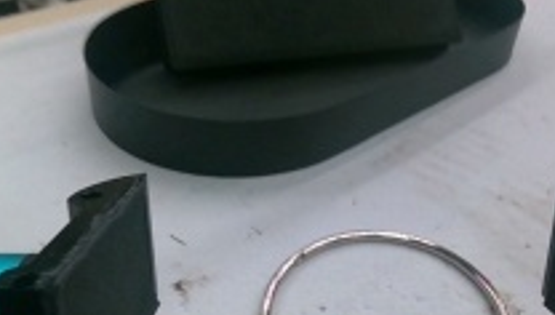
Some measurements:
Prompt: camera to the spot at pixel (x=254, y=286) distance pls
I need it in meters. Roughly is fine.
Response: Approximately 0.21 m.

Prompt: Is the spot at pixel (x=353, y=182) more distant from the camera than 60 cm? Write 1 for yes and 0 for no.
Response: 0

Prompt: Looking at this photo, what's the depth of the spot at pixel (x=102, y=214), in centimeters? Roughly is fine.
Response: Roughly 9 cm.

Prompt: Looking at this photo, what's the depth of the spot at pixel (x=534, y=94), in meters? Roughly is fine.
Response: 0.34 m from the camera.

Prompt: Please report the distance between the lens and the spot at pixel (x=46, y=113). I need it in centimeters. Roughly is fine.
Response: The camera is 31 cm from the spot at pixel (x=46, y=113).

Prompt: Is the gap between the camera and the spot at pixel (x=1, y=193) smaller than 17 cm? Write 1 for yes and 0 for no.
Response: 0

